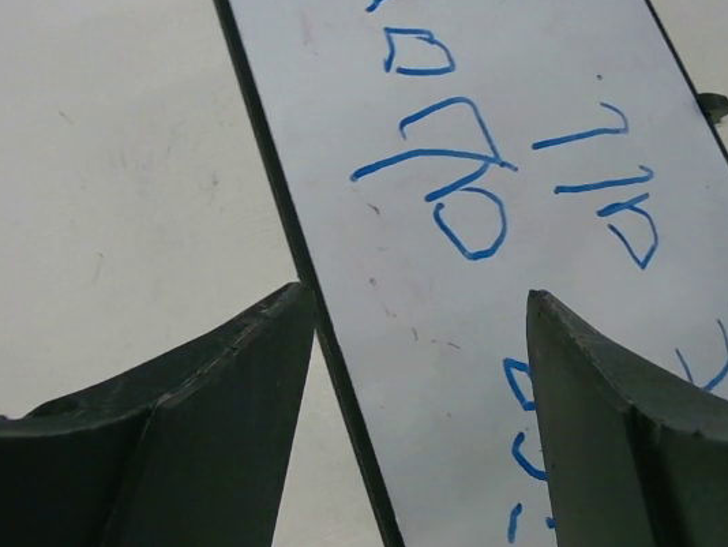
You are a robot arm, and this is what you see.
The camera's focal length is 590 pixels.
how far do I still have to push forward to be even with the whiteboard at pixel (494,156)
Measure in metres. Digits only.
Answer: 0.129
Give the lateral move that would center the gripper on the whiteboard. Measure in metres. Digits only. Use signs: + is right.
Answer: 0.031
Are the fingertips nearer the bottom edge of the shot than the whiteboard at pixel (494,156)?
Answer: yes
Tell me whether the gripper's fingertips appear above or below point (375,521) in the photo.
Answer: above
